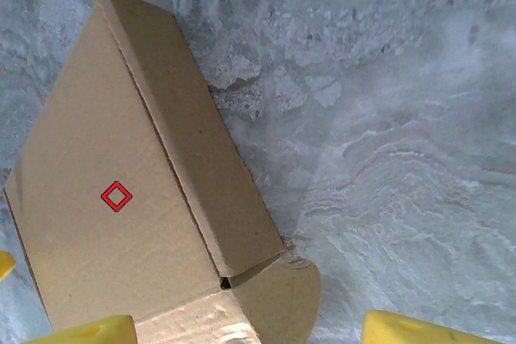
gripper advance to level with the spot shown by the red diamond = 81 mm.
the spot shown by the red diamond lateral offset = Left by 65 mm.
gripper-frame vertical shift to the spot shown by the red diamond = Up by 5 mm.
